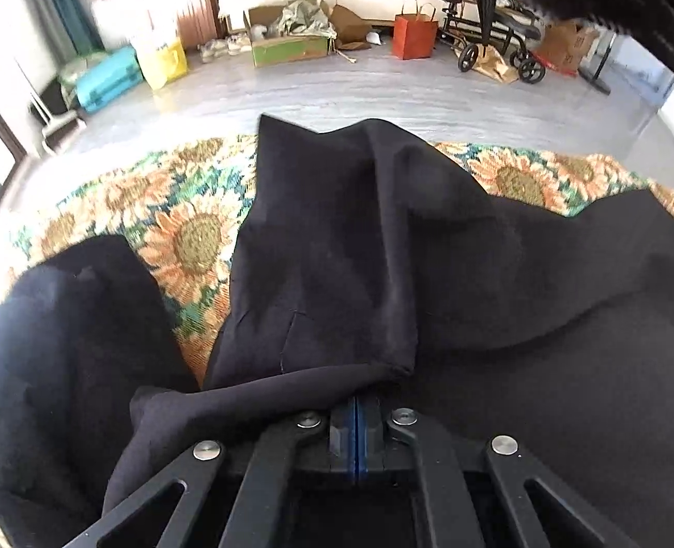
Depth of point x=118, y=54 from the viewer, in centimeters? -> 134.4 centimeters.
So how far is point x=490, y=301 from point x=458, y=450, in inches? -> 4.1 inches.
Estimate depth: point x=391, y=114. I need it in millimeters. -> 1231 millimeters.
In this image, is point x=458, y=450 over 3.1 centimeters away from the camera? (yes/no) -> Yes.
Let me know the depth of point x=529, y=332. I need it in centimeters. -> 14.7 centimeters.
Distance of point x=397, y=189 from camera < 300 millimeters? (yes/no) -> Yes.
